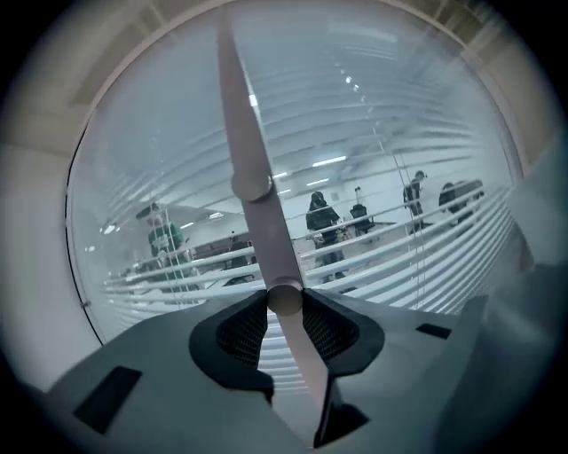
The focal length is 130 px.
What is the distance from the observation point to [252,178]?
0.12 metres

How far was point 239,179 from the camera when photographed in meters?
0.12

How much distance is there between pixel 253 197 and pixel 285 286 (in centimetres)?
8.3

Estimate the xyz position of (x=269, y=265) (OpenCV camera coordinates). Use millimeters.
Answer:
(-13, 36, 120)

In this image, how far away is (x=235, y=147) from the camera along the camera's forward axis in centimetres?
11.7

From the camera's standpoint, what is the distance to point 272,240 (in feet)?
0.39

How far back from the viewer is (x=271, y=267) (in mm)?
120

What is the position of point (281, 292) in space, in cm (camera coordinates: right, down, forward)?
(-0.1, 5.6, 10.6)

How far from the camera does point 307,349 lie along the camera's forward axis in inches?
4.78

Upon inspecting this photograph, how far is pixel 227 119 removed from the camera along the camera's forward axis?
4.62 inches

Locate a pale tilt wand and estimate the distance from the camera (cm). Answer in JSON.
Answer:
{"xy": [257, 213], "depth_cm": 12.0}

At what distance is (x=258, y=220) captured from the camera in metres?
0.12

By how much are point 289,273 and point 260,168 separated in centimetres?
10.0
